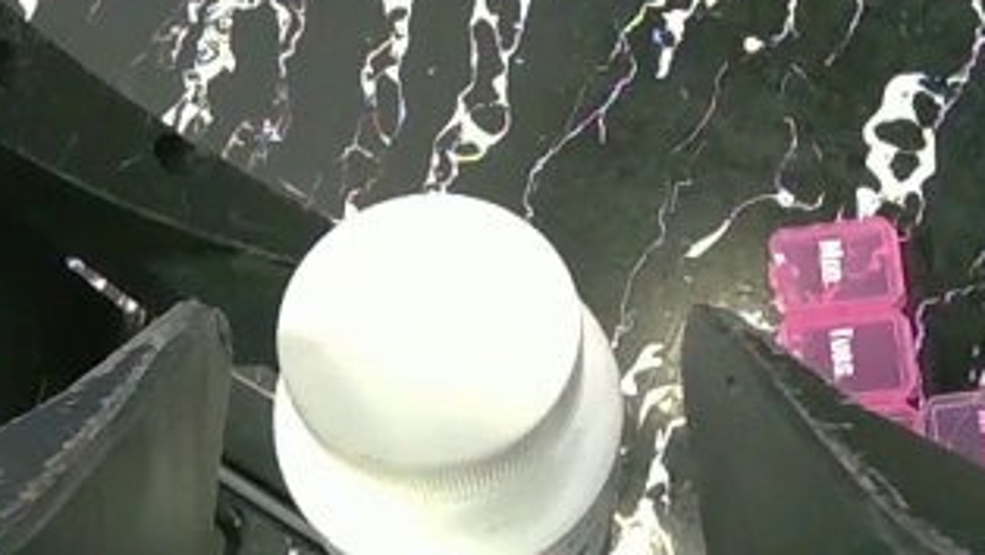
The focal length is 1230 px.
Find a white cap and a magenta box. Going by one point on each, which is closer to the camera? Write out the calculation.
White cap: pixel (434, 311), depth ≈ 15.4 cm
Magenta box: pixel (829, 261), depth ≈ 38.6 cm
Comparison: 15.4 < 38.6
Closer to the camera: white cap
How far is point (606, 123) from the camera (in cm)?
45.7
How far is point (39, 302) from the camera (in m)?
0.199
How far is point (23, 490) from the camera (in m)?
0.089
